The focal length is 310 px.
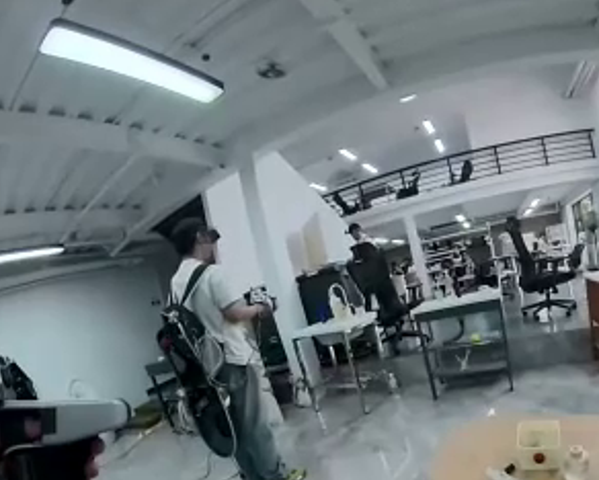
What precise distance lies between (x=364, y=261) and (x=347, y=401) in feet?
4.414

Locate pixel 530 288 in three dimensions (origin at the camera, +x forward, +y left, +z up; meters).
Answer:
(2.569, -2.291, -0.366)

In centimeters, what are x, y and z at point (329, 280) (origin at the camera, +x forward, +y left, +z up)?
(314.4, -28.1, -38.5)

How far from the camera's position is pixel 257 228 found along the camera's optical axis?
3326mm

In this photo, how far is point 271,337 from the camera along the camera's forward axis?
358.3cm

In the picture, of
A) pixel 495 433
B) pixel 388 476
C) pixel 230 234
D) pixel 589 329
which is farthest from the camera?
pixel 230 234

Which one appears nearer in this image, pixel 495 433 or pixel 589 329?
pixel 495 433

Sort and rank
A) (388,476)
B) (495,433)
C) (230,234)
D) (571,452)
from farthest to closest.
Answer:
1. (230,234)
2. (388,476)
3. (495,433)
4. (571,452)

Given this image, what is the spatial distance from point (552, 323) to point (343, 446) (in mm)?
2199

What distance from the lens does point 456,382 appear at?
2237 mm

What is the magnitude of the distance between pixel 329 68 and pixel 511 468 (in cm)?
300.9

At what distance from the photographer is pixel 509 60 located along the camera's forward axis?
7.063 feet

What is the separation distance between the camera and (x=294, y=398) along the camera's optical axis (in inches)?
120.75

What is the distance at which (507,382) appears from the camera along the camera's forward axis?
187.5 centimetres

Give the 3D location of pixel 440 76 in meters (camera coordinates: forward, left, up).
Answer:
(2.451, -1.024, 1.424)

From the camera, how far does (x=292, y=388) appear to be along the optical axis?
3.161 meters

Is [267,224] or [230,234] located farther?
[230,234]

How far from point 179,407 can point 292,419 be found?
1.419 meters

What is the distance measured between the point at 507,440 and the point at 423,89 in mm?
2788

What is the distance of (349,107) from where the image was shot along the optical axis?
9.412ft

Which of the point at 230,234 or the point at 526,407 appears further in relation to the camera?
the point at 230,234

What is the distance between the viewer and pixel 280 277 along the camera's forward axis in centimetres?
316.9

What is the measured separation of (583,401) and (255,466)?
2150 millimetres
